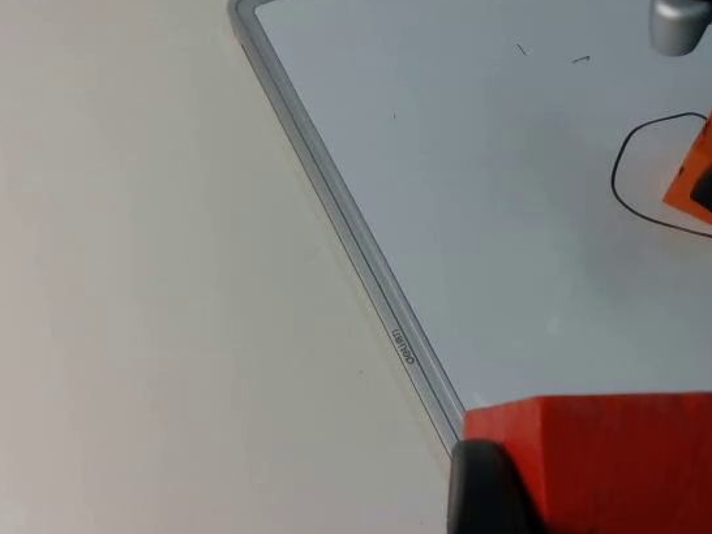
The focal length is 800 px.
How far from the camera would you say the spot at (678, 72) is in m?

Approximately 0.514 metres.

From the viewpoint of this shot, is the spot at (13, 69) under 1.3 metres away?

Yep.

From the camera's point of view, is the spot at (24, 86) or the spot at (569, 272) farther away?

The spot at (24, 86).

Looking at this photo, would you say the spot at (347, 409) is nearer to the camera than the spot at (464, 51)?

Yep.

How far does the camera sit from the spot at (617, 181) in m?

Approximately 0.472 metres.

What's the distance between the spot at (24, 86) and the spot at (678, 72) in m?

Approximately 0.426 metres.

